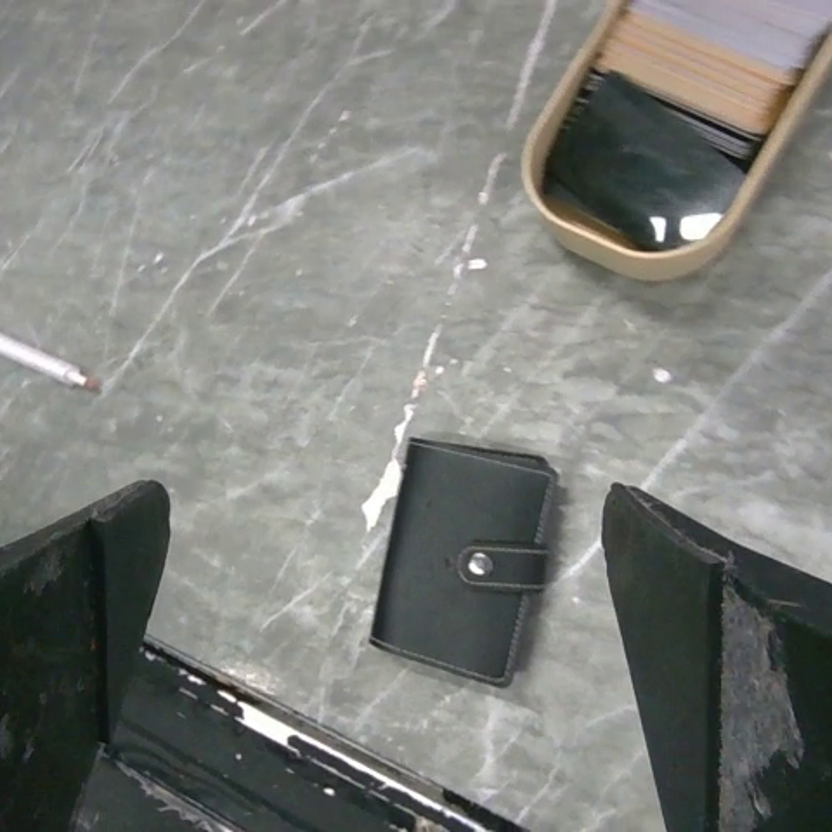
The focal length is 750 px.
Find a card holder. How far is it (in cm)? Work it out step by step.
Position in the image: (467, 555)
Endpoints: (445, 667), (488, 450)
Apparent size = √((488 - 445)² + (667 - 450)²) = 221 px
Physical size ≈ 10.5 cm
Depth = focal length × physical size / apparent size = 750 × 10.5 / 221 = 35.6 cm
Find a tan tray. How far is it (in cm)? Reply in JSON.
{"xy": [579, 233], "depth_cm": 34.4}
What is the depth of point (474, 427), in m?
0.388
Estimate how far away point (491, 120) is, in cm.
41.4
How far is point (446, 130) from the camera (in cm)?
42.2
